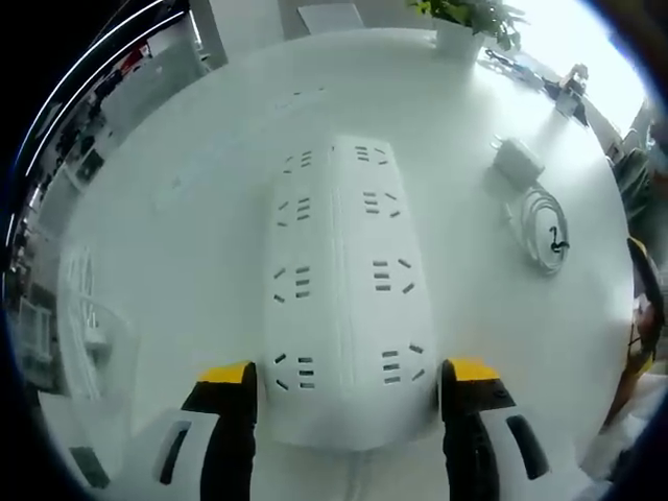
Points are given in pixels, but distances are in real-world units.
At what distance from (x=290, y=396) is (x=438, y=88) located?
0.42 meters

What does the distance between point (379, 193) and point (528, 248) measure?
14.0 cm

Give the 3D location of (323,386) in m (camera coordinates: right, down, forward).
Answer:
(-0.009, 0.055, 0.087)

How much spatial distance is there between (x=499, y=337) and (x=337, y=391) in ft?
0.37

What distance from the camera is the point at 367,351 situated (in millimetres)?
93

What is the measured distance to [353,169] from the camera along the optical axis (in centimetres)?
13.3

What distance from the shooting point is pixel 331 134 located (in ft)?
0.64

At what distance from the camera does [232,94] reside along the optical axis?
0.912ft

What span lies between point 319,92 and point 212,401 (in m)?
0.34

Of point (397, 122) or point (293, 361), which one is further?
point (397, 122)

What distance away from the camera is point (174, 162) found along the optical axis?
21.0cm

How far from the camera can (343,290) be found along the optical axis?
4.06 inches

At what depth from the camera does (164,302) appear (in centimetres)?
13.8

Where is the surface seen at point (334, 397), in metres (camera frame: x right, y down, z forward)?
(-0.004, 0.060, 0.085)

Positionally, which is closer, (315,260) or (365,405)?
(365,405)

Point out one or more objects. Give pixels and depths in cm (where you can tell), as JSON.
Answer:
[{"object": "white charger", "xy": [519, 160], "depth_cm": 14.2}, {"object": "white power strip", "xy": [344, 282], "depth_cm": 10.4}, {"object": "loose white cable", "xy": [89, 324]}, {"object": "white desk", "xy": [188, 219], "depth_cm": 16.7}, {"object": "potted plant", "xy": [459, 26]}]

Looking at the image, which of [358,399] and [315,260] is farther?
[315,260]

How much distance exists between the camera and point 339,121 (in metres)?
0.20
